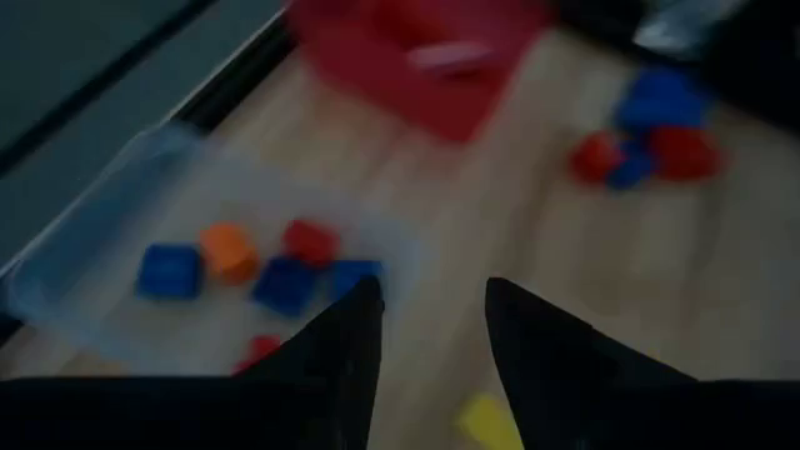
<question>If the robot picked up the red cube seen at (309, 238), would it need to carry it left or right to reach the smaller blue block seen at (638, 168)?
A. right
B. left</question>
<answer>A</answer>
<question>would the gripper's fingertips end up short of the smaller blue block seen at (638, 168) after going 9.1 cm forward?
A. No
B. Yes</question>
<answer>B</answer>
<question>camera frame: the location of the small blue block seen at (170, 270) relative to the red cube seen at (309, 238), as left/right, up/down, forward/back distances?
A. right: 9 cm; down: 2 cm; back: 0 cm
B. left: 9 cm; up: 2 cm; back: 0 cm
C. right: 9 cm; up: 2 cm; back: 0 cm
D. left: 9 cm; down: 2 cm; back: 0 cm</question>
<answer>D</answer>
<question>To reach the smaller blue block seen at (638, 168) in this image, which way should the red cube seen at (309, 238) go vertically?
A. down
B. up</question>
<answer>B</answer>
